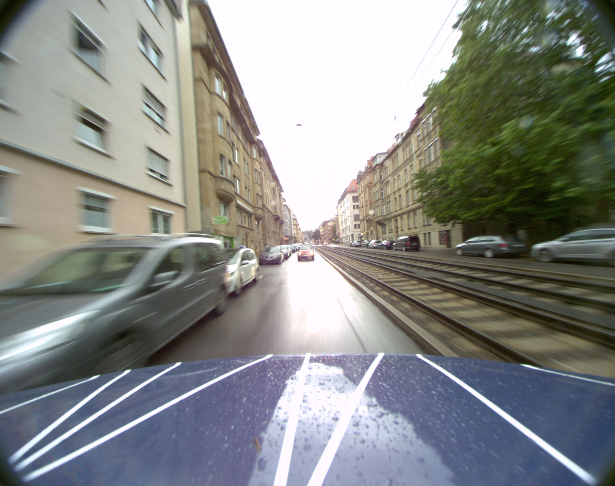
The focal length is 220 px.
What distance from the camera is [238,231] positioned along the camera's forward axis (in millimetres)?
21130

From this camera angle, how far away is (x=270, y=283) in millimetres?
9378

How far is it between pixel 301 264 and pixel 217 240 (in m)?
6.52

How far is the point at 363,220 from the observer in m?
61.4

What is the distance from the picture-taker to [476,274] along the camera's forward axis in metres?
8.40

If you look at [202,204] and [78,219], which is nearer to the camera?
[78,219]

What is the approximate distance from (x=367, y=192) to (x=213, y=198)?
44.0 metres

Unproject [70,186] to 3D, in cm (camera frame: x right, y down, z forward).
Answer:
(-696, -172, 632)

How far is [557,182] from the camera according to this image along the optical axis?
1099 cm

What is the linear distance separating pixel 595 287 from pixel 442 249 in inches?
775

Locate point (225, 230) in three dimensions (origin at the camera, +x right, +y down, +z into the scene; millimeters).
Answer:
(-6915, -1221, 17825)

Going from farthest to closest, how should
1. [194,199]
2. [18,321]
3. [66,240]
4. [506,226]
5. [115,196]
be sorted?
1. [506,226]
2. [194,199]
3. [115,196]
4. [66,240]
5. [18,321]

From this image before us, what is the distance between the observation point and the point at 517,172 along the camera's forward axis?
1278cm

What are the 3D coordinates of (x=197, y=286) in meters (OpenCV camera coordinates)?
(-1.96, 0.73, 3.81)

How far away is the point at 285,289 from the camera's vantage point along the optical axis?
7886 mm

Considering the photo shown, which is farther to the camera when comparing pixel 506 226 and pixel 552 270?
pixel 506 226

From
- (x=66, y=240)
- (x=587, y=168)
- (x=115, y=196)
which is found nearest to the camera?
(x=66, y=240)

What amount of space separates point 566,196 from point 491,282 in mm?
9950

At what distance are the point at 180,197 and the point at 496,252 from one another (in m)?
18.8

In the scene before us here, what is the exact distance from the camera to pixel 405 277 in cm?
856

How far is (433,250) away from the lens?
23.3 m

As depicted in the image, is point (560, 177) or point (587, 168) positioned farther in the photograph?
point (560, 177)

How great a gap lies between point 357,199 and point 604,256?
72.8 metres
